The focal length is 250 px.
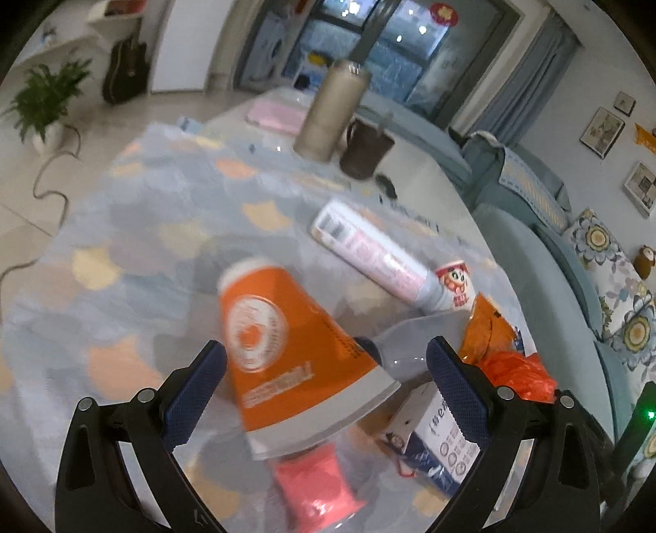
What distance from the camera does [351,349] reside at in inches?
4.68

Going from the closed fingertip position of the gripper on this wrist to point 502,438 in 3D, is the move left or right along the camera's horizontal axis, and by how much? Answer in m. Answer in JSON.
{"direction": "right", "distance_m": 0.047}

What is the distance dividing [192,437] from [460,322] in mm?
230

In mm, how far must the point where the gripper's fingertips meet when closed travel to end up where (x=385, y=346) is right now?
62

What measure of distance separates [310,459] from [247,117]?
53.8cm

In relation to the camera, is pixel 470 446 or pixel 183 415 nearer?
pixel 183 415

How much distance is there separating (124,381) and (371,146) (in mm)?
440

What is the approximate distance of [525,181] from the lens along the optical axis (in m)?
0.860

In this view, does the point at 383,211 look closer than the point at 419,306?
No

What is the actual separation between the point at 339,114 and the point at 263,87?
2569 mm

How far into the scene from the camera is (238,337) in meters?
0.137

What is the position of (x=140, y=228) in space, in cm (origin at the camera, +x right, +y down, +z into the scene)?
(-17.1, -4.0, 18.3)

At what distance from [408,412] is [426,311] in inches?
5.03

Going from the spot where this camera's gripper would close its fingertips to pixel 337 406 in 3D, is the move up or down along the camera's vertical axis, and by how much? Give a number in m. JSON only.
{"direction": "down", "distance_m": 0.025}

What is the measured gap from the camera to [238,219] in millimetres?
244

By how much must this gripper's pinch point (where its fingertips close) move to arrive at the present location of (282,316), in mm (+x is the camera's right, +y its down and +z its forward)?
(-25, -10, 6)

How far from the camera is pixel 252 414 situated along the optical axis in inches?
4.31

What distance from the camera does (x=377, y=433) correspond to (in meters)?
0.166

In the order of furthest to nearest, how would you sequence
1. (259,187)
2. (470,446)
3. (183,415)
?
(259,187) > (470,446) > (183,415)

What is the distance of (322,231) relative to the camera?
249 millimetres

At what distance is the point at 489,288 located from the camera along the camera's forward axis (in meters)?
0.398

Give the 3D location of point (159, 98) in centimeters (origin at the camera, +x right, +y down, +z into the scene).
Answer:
(-119.5, -123.1, 117.0)

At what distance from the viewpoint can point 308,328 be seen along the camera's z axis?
131mm

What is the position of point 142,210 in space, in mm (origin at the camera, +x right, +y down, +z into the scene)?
(-181, -59, 194)

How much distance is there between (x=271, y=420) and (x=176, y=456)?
0.248ft

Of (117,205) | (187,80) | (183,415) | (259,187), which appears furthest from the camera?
(187,80)

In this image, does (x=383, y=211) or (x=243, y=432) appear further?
(x=383, y=211)
